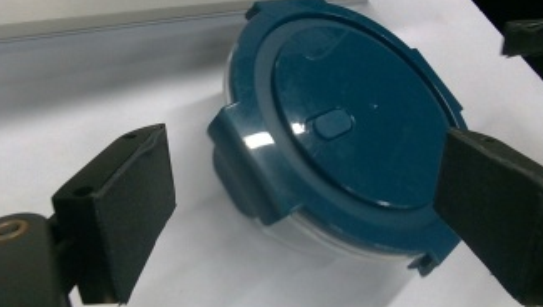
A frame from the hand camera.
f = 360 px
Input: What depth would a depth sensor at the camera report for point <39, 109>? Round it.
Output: 18 cm.
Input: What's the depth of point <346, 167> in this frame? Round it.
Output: 15 cm.
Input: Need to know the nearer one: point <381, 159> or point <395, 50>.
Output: Point <381, 159>.
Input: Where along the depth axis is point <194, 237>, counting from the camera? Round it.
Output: 18 cm.
